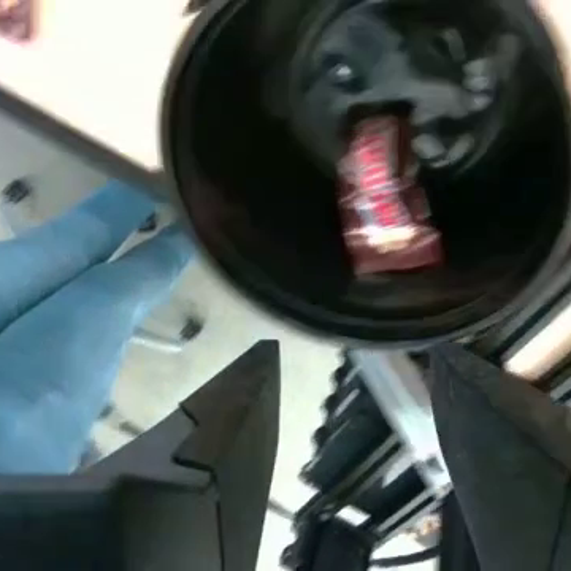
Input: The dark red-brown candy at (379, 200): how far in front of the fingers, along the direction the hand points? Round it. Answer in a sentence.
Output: Measured along the approach axis, the fingertips are short of the dark red-brown candy at (379, 200) by 0.14 m.
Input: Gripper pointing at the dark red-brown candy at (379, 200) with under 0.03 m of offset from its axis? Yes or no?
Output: yes
